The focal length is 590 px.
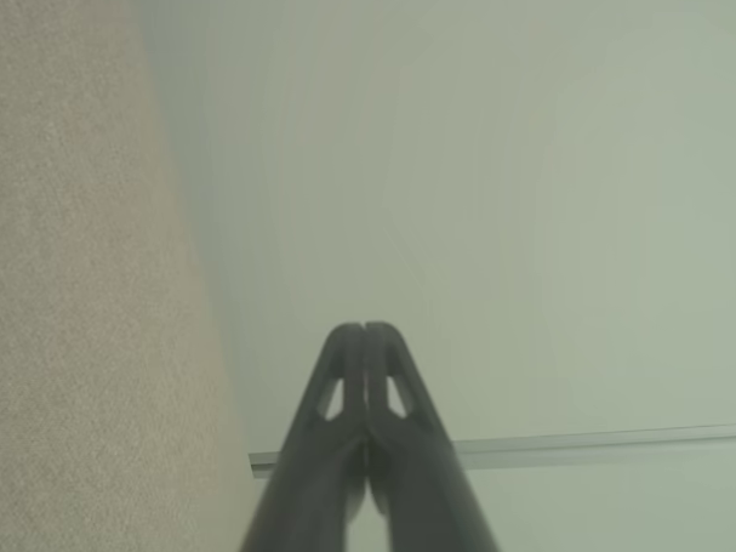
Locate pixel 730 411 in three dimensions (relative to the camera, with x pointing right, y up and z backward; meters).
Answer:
(0.575, -0.215, -0.911)

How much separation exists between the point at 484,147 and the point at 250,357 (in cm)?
44.5

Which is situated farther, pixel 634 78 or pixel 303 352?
pixel 303 352

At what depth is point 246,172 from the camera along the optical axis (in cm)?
75.2

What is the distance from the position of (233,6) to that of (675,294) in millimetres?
682

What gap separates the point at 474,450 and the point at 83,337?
81.2 centimetres

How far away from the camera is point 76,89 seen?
282mm

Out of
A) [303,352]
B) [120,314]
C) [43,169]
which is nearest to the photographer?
[43,169]

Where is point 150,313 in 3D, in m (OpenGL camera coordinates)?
(-0.123, -0.022, -0.340)

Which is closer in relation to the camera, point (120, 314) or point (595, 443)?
point (120, 314)

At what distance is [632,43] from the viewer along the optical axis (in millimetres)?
677

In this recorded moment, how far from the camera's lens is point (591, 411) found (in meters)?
0.927

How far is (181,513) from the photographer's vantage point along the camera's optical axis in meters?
0.348

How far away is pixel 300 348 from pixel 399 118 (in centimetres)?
35.9

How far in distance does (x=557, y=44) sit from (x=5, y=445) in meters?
0.672

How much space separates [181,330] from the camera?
0.389 meters

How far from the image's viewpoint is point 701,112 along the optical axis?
705 mm

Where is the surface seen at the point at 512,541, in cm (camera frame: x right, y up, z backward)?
(26.6, -48.5, -105.6)

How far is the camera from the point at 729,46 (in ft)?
2.203

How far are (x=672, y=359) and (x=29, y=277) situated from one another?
87.9 cm

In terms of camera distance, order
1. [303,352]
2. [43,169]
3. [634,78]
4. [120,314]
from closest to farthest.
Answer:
[43,169] → [120,314] → [634,78] → [303,352]

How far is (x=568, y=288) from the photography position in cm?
82.2

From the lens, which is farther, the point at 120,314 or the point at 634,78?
the point at 634,78
